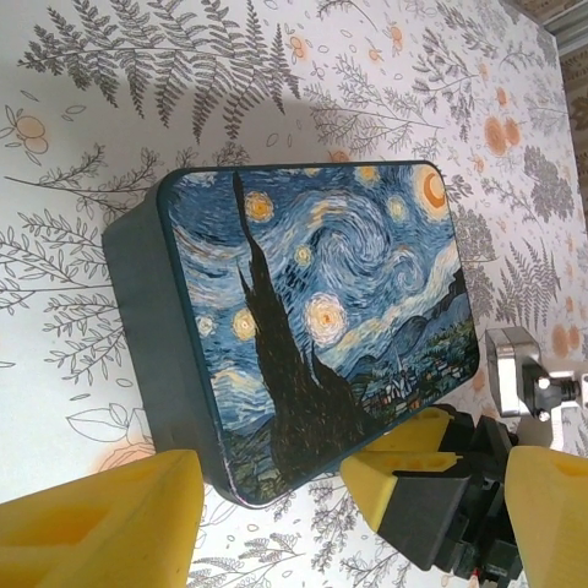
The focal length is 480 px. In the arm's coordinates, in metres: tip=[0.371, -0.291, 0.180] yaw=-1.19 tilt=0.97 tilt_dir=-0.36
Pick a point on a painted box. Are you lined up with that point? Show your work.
Painted box: at (292, 297)
Going straight down, the gripper lands at: (98, 430)
Gap right in the image ≈ 0.046 m
Gap up in the image ≈ 0.054 m
Image right, in the arm's axes = (cos(yaw), sin(yaw)) = (cos(-1.19), sin(-1.19)) = (0.372, -0.928)
Image up, in the arm's axes = (-sin(yaw), cos(yaw)) = (0.928, 0.372)
Move = gap right · image right + gap up · image up = 0.046 · (0.372, -0.928) + 0.054 · (0.928, 0.372) = (0.067, -0.023) m
Target = tip + move = (0.371, -0.291) + (0.067, -0.023) = (0.438, -0.314) m
Length of the move = √(0.067² + (-0.023)²) = 0.071 m
Lined up (within 0.02 m)? 0.071 ≥ 0.02, so no
